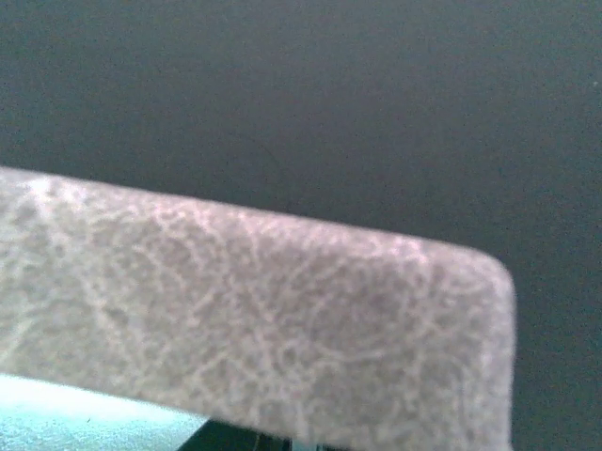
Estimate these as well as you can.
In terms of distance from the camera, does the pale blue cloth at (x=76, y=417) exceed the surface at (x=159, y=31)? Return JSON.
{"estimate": false}
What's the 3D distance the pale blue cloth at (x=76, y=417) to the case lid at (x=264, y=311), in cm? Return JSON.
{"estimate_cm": 10.7}
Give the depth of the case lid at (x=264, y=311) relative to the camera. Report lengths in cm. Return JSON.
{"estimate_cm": 2.9}
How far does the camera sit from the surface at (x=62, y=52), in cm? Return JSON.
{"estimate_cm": 12.8}
